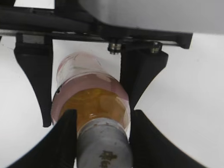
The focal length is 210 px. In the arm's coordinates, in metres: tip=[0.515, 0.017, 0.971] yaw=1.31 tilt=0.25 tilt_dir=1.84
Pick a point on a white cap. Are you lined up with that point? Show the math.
White cap: pixel (105, 161)
Going straight down, the gripper lands at: (104, 127)
Gap right in the picture: about -0.006 m
Gap up in the picture: about -0.004 m
Picture right, in the arm's axes = (cos(yaw), sin(yaw)) = (cos(1.31), sin(1.31)) = (0.258, 0.966)
Picture up, in the arm's axes = (-sin(yaw), cos(yaw)) = (-0.966, 0.258)
Move = gap right * picture right + gap up * picture up = -0.006 * (0.258, 0.966) + (-0.004) * (-0.966, 0.258) = (0.002, -0.007) m
New position = tip + move = (0.515, 0.017) + (0.002, -0.007) = (0.517, 0.010) m
Distance to move = sqrt(0.002^2 + (-0.007)^2) = 0.007 m
Lined up (within 0.02 m)? 0.007 < 0.02, so yes
